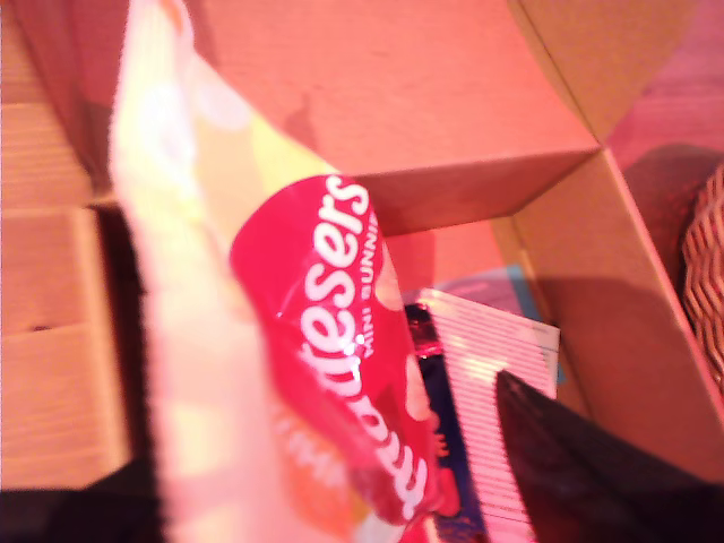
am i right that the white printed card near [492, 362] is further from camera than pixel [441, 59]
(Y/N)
Y

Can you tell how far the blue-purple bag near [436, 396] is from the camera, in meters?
0.211 m

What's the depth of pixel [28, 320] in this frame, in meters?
0.180 m

